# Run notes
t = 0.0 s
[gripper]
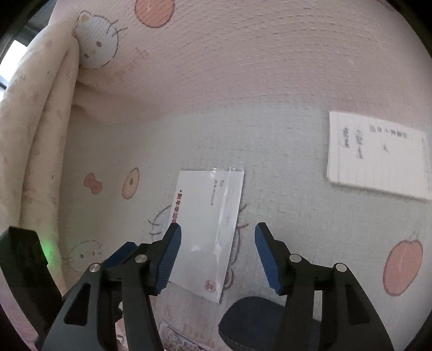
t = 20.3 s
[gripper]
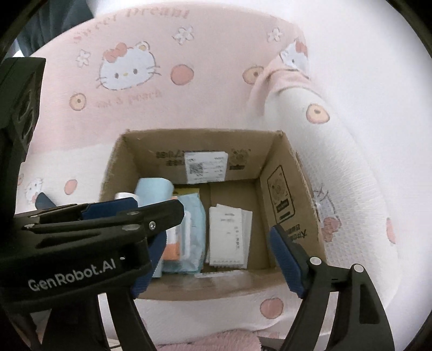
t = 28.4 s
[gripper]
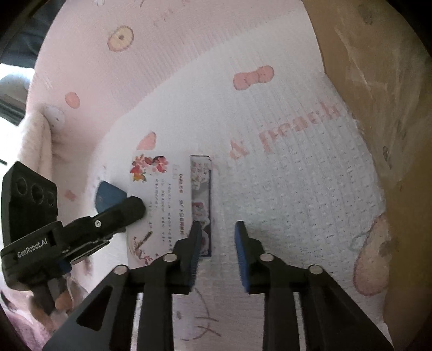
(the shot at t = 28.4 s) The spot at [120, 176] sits 28.1 cm from the camera.
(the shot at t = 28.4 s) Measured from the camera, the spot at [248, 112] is 16.5 cm away.
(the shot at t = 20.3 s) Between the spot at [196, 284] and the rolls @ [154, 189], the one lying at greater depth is the rolls @ [154, 189].
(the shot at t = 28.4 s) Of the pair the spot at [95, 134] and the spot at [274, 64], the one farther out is the spot at [95, 134].
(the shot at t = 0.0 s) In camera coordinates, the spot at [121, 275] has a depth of 6.3 cm.
